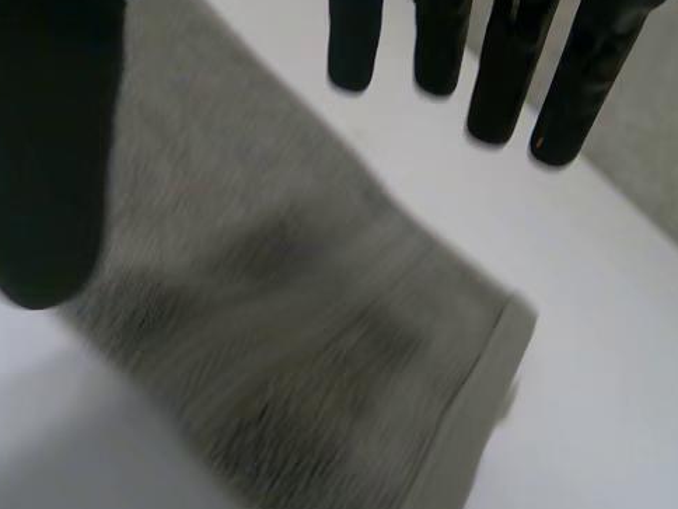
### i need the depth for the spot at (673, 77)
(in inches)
21.7 inches.

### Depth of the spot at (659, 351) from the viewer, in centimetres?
42.7 centimetres.

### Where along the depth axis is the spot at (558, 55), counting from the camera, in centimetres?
60.0 centimetres.

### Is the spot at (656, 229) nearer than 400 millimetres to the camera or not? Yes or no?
No.

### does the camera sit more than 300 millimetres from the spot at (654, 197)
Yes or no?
Yes.

